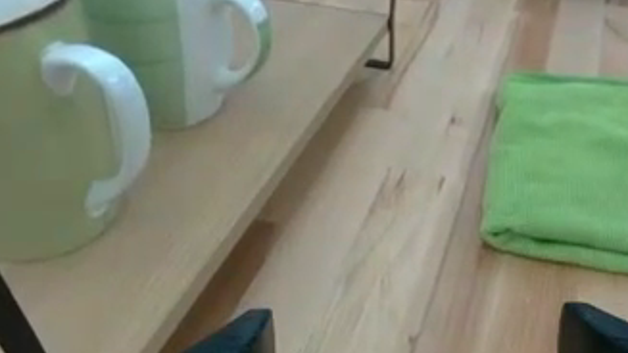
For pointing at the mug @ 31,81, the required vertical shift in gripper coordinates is up.
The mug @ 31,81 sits 210mm from the gripper's fingertips.
